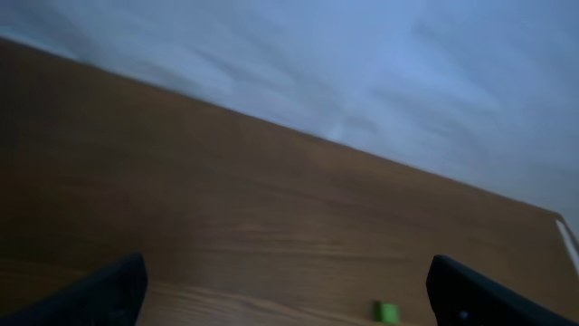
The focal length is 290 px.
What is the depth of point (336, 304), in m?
0.475
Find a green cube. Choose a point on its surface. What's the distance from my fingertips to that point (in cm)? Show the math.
Where the fingertips would meet: pixel (283, 272), depth: about 9.6 cm
Green cube: pixel (387, 311), depth: about 47.5 cm
Forward = object depth - fingertip depth = 47.5 - 9.6 = 37.9 cm
Right of the fingertips: about 17.0 cm
Down from the fingertips: about 20.5 cm
Total distance = sqrt(forward^2 + right^2 + down^2) = sqrt(37.9^2 + 17.0^2 + 20.5^2) = 46.3 cm
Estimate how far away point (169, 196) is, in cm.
49.0
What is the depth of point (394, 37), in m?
0.520
